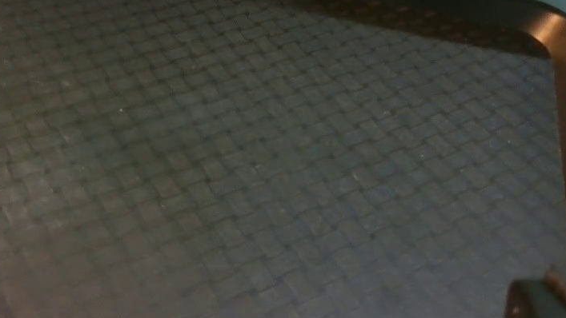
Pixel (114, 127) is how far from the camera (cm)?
From the lens, pixel (114, 127) is about 28.4 centimetres away.
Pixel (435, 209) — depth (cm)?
The range from the camera to pixel (435, 209) is 26.9 centimetres.
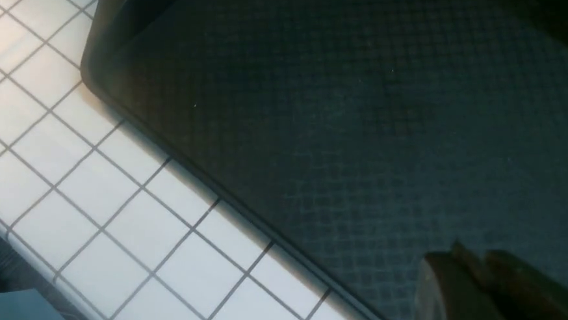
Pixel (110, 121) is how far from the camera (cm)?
From the lens, pixel (110, 121) is about 41.7 centimetres away.
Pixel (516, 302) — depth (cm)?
The range from the camera to pixel (516, 302) is 10.8 centimetres.
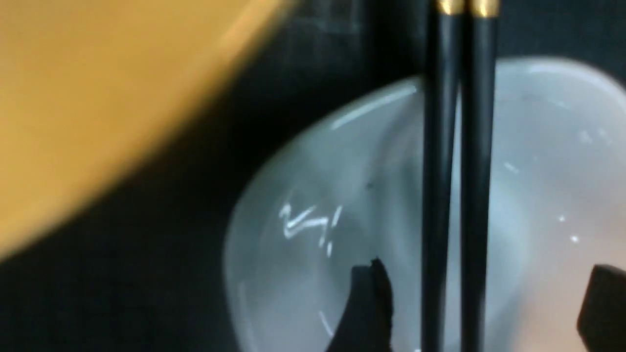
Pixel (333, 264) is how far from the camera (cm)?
From the lens, pixel (333, 264) is about 15.4 centimetres away.
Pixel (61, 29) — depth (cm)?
The range from the camera to pixel (61, 29) is 12.2 centimetres.
